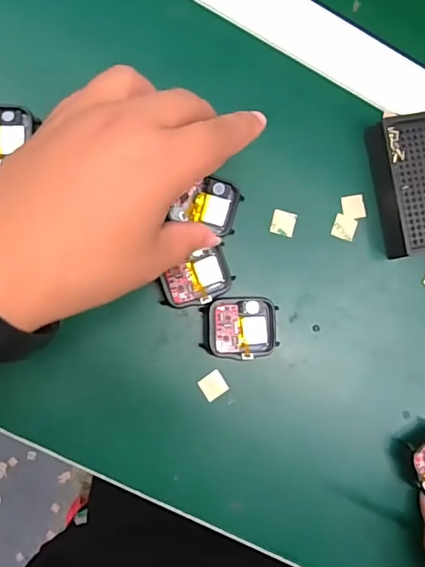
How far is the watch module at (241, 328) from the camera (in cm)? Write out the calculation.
Opposite edges: (204, 330), (276, 329)
True span ≈ 4.6 cm
Span in the image = √((276 − 204)² + (330 − 329)²) = 72 px
Focal length ≈ 490 px
Depth = focal length × true span / span in the image = 490 × 4.6 / 72 = 31.3 cm
